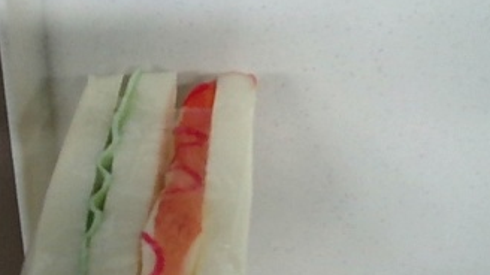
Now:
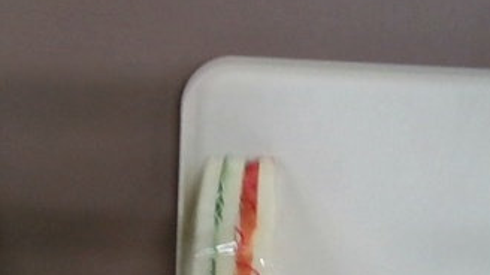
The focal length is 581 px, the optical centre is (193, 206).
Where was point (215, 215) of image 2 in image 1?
[91, 206]
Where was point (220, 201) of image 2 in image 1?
[106, 169]
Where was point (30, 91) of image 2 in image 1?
out of view
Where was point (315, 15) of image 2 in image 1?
out of view
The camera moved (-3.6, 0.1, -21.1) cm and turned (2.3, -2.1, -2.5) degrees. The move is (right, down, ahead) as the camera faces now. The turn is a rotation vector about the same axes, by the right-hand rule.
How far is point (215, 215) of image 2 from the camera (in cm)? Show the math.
In image 1: (91, 206)
Lens distortion: small
Without the rotation = (91, 206) rotated by (-2.3, 2.1, 2.5) degrees = (112, 225)
Parallax in x = 112 − 215 = -103 px
Pixels from centre = 112 − 193 = -81 px
Depth = (focal length × move right − pixels from centre × move ahead) ÷ parallax = (581 × (-3.6) − (-81) × (-21.1)) ÷ (-103) = (-2091.6 − 1709.1) ÷ (-103) = -3800.7 ÷ (-103) = 36.9 cm
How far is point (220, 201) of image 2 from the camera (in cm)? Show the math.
In image 1: (106, 169)
Lens distortion: small
Without the rotation = (106, 169) rotated by (-2.3, 2.1, 2.5) degrees = (129, 189)
Parallax in x = 129 − 220 = -91 px
Pixels from centre = 129 − 193 = -64 px
Depth = (focal length × move right − pixels from centre × move ahead) ÷ parallax = (581 × (-3.6) − (-64) × (-21.1)) ÷ (-91) = (-2091.6 − 1350.4) ÷ (-91) = -3442 ÷ (-91) = 37.8 cm
